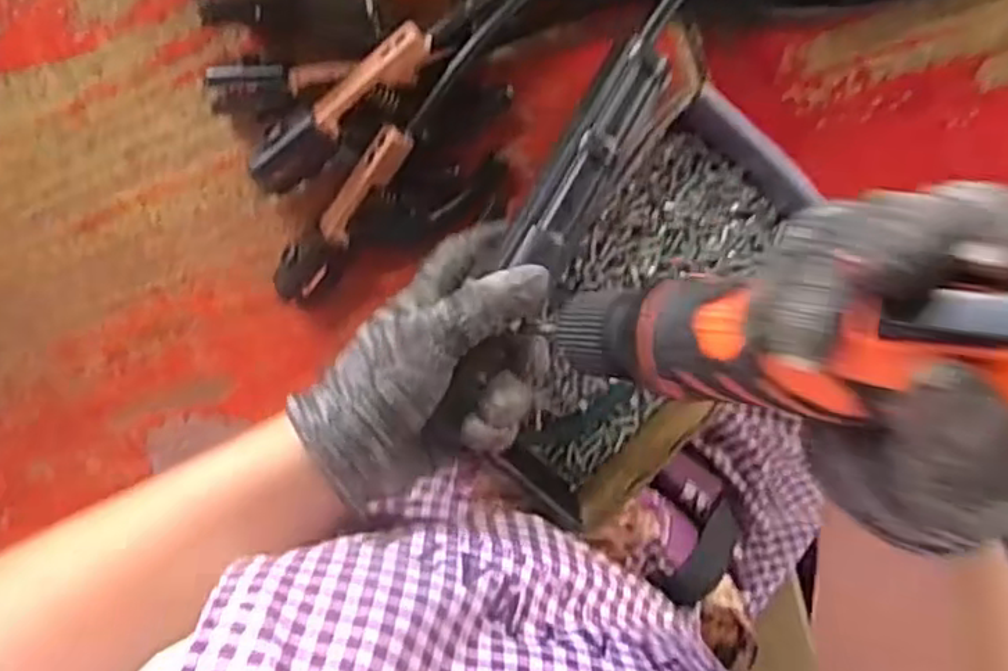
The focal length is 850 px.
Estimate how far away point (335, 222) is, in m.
0.42
